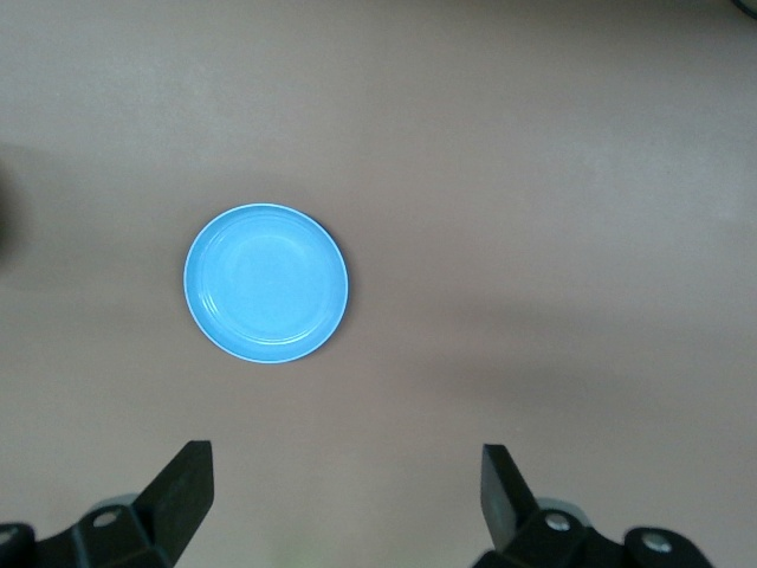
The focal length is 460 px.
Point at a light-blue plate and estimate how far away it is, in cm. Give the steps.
Position in the image: (264, 269)
Edges: (185, 283), (347, 283)
Span in the image = 347 − 185 = 162 px
Real span ≈ 19.7 cm
Distance from the camera = focal length × real span ÷ span in the image = 460 × 19.7 ÷ 162 = 55.9 cm
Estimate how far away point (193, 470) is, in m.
0.134
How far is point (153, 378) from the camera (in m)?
0.595
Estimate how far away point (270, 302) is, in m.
0.568
